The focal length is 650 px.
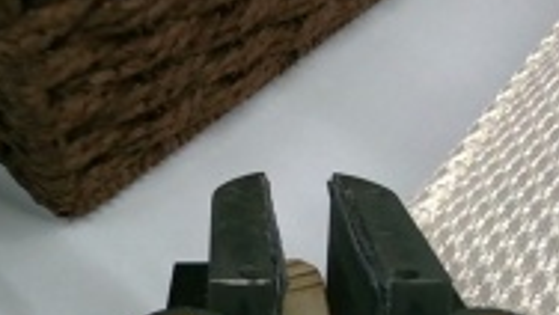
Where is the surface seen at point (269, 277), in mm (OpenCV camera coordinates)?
(-1, 14, 74)

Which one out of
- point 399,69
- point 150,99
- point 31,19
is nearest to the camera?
point 31,19

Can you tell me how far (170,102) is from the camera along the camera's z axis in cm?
16.2

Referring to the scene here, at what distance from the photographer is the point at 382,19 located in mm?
218

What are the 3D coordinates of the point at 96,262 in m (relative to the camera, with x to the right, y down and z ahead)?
(-0.046, 0.027, 0.159)

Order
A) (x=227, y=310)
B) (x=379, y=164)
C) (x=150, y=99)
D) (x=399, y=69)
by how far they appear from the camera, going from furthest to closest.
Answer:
(x=399, y=69) > (x=379, y=164) > (x=150, y=99) > (x=227, y=310)

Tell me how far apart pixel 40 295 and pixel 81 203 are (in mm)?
25

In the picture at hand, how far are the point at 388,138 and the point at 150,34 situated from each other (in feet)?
0.25

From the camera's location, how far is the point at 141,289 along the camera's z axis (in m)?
0.15

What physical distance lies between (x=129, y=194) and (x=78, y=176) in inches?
0.78

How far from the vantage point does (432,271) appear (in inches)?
2.93

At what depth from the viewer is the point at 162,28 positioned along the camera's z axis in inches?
5.78

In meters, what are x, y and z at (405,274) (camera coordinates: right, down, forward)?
(0.014, 0.013, 0.074)

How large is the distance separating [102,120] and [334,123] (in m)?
0.07

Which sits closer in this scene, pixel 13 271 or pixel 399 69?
pixel 13 271

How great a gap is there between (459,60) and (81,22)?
0.407 ft

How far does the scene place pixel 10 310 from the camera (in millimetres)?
150

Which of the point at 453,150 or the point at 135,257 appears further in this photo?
the point at 453,150

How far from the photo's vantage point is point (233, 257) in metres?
0.08

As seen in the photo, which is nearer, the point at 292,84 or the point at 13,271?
the point at 13,271

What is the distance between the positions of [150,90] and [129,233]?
38 mm

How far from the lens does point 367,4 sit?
20.9 cm

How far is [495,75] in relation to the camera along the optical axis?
0.20 meters
